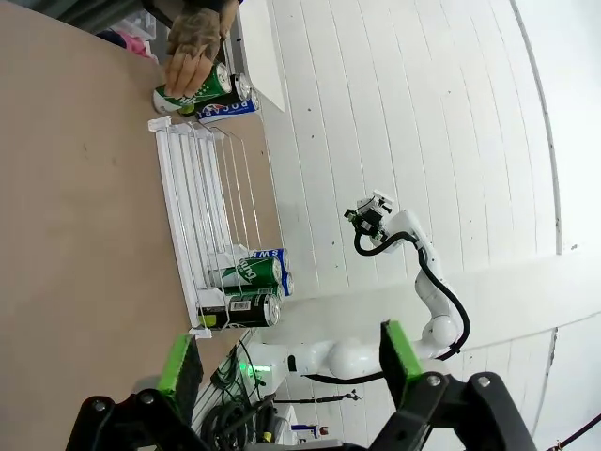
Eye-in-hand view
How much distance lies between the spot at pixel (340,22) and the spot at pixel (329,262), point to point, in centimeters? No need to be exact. around 156 centimeters
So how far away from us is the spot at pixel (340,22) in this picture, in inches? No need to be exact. around 75 inches
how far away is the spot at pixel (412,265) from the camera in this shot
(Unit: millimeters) around 2022 millimeters
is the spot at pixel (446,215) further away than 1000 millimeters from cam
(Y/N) Y
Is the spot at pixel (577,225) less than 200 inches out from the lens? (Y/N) Y
